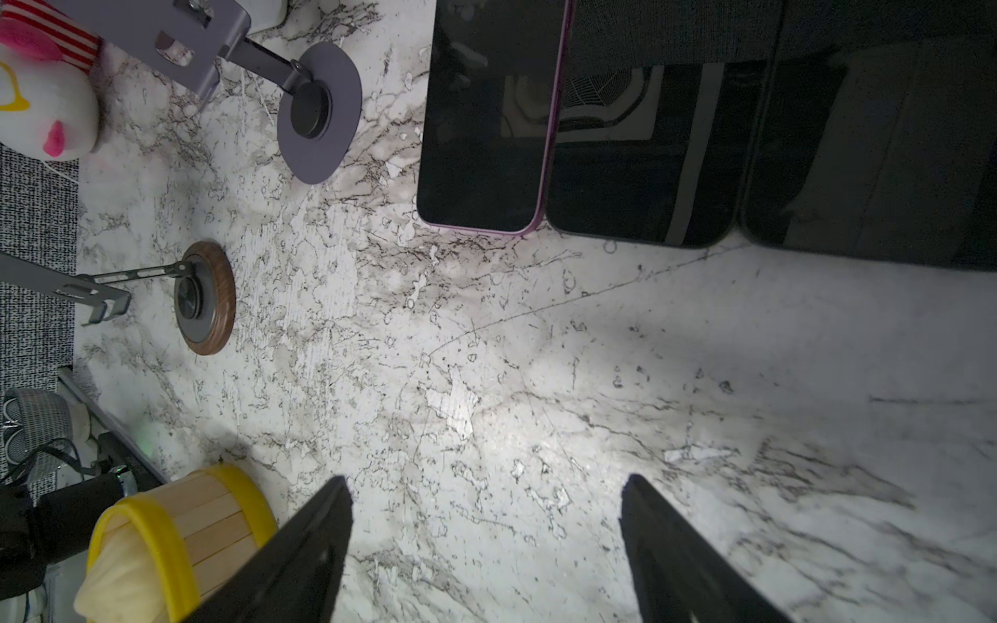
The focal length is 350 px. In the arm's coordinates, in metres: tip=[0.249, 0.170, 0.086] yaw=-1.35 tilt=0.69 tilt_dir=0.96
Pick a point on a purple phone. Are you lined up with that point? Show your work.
Purple phone: pixel (500, 44)
Going straight down, the gripper lands at: (558, 419)
Offset right in the image ≈ -0.021 m
Offset up in the image ≈ 0.163 m
Image right, in the arm's axes = (cos(yaw), sin(yaw)) = (cos(-1.35), sin(-1.35)) = (0.219, -0.976)
Image up, in the arm's axes = (-sin(yaw), cos(yaw)) = (0.976, 0.219)
Move = offset right × image right + offset up × image up = -0.021 × (0.219, -0.976) + 0.163 × (0.976, 0.219) = (0.154, 0.056) m
Target = tip + move = (0.249, 0.170) + (0.154, 0.056) = (0.403, 0.226) m
Distance to move = √(0.154² + 0.056²) = 0.164 m
Lined up (within 0.02 m)? 0.164 ≥ 0.02, so no
